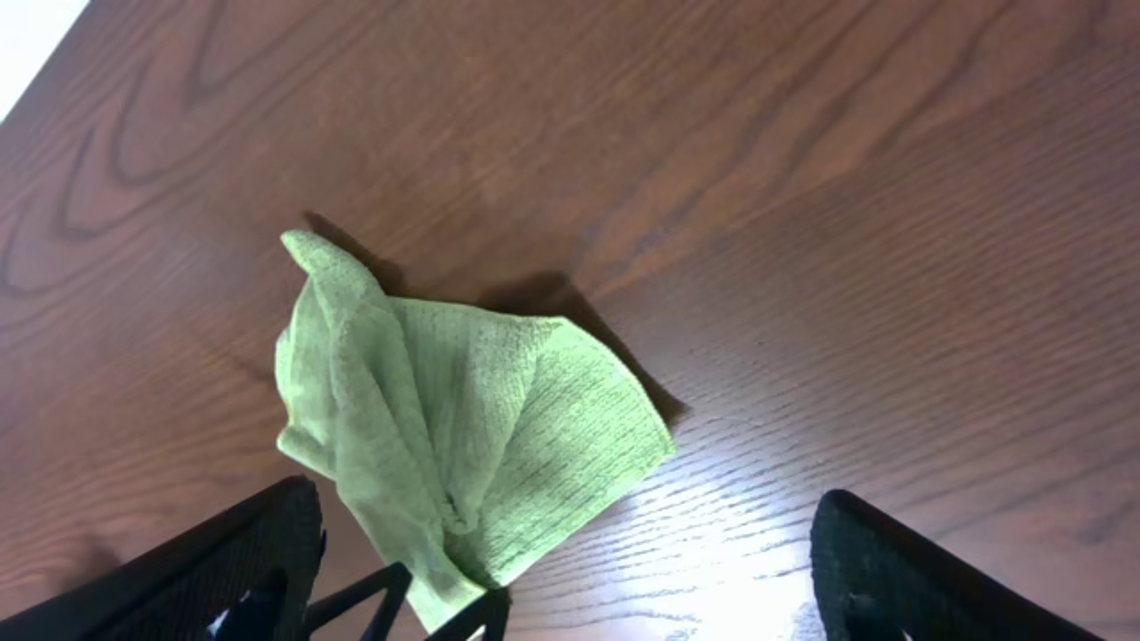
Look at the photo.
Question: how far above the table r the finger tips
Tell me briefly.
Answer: The fingertips are 195 millimeters off the table.

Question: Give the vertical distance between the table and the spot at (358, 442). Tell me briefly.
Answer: Relative to the table, the height of the spot at (358, 442) is 45 millimeters.

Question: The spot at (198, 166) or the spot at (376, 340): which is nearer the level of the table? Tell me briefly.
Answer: The one that's lower is the spot at (198, 166).

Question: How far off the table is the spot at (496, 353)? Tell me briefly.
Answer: Relative to the table, the height of the spot at (496, 353) is 26 millimeters.

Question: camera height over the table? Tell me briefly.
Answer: The lens's height over the table is 275 millimeters.

